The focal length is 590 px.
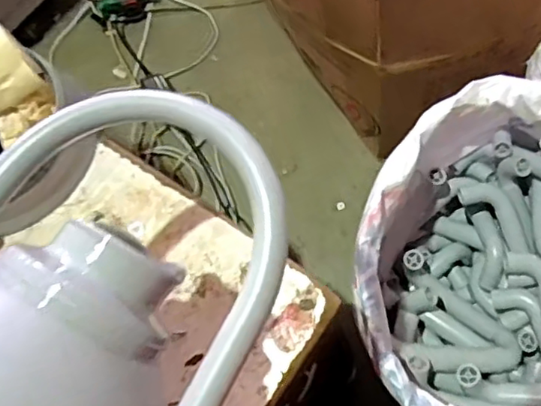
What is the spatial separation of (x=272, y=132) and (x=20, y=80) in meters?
0.787

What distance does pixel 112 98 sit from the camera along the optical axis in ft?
1.194

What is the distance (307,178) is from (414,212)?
45.3 cm

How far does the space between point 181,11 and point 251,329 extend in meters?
1.250

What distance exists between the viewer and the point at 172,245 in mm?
534

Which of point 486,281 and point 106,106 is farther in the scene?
point 486,281

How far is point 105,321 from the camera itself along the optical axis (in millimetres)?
326

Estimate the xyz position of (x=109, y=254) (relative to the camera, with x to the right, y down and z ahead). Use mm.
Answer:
(-79, 24, 336)

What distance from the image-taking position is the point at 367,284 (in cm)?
60.4

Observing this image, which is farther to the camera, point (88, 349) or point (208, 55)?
point (208, 55)

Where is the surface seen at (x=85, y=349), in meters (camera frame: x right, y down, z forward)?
(-0.082, 0.066, 0.316)

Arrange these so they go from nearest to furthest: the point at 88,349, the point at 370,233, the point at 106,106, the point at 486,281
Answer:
the point at 88,349 < the point at 106,106 < the point at 370,233 < the point at 486,281

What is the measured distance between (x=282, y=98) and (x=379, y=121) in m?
0.293

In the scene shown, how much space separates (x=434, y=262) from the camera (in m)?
0.813

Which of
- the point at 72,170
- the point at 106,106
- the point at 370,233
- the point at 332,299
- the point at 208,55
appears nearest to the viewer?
the point at 106,106

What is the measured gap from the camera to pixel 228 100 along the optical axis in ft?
4.423

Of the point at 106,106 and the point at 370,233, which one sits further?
the point at 370,233

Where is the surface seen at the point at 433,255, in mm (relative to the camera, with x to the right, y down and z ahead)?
(230, 72, 819)

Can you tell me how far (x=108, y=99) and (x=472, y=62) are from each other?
0.792 m

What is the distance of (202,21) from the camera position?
142.7cm

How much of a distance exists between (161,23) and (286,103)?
1.265 ft

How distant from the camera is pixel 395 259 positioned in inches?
30.83

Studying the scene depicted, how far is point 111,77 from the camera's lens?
1397 mm
